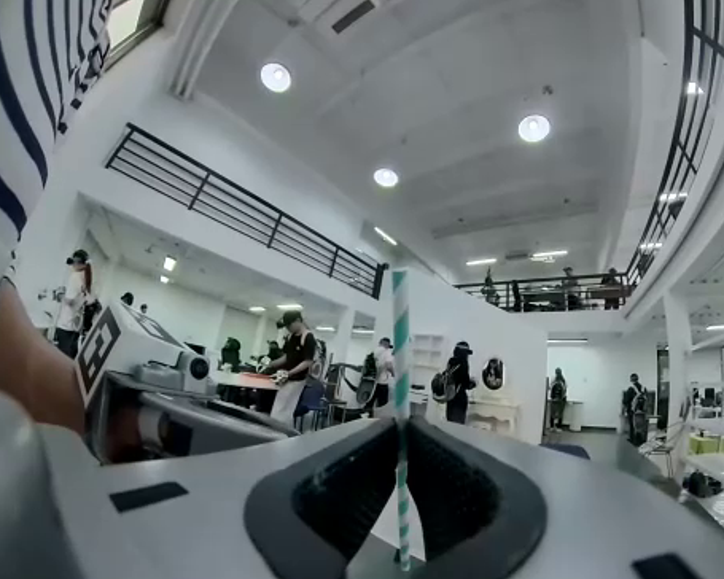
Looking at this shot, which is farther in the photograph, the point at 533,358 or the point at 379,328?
the point at 379,328

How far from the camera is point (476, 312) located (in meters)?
4.177

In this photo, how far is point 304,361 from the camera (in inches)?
93.38

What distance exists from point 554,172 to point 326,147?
5.509 m

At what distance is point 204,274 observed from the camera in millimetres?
5795

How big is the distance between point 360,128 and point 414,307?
4170 millimetres

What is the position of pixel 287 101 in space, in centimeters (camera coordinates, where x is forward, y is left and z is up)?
(441.5, 172.4, 399.3)

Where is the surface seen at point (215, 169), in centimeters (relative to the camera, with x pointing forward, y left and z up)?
(383.5, 265.0, 211.1)

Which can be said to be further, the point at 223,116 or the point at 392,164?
the point at 392,164

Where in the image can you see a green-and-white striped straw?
(400, 401)

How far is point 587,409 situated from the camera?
12.239 feet

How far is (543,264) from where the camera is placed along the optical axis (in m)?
7.129

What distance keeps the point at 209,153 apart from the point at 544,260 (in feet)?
32.084

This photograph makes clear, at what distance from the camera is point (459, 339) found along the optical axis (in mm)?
4243

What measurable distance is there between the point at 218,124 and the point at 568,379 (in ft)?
30.865

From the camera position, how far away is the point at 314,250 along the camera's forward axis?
5085 mm

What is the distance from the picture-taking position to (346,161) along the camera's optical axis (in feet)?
18.804

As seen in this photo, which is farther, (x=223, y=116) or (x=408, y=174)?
(x=408, y=174)
